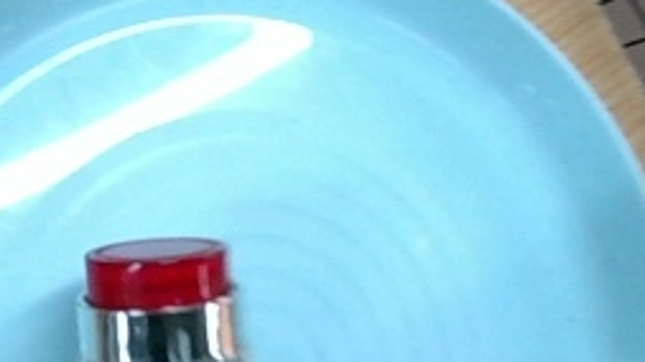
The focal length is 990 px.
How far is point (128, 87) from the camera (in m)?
0.199
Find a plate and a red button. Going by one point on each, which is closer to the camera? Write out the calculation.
Plate: at (289, 87), depth ≈ 20.7 cm
Red button: at (149, 274), depth ≈ 14.3 cm
Depths: 14.3 < 20.7
Closer to the camera: red button
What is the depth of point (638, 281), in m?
0.217
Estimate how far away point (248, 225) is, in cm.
20.4
